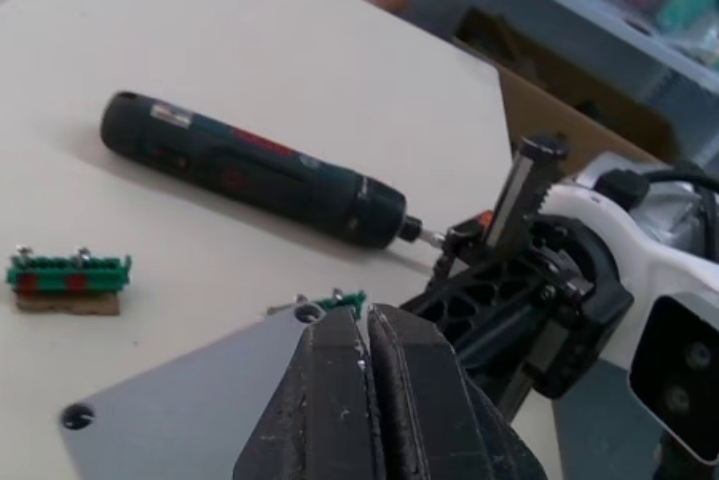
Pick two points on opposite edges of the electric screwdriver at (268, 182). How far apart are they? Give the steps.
Physical span ≈ 3.5 cm
Opposite edges: (259, 207), (283, 145)
Apparent span = √((283 − 259)² + (207 − 145)²) = 66 px
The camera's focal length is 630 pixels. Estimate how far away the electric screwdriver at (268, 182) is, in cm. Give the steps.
Distance from the camera = focal length × physical span ÷ apparent span = 630 × 3.5 ÷ 66 = 33.4 cm
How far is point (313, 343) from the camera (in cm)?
7.9
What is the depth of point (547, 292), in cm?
18.8
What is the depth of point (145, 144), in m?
0.317
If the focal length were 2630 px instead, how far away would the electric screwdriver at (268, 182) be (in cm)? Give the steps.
Distance from the camera = focal length × physical span ÷ apparent span = 2630 × 3.5 ÷ 66 = 139.5 cm
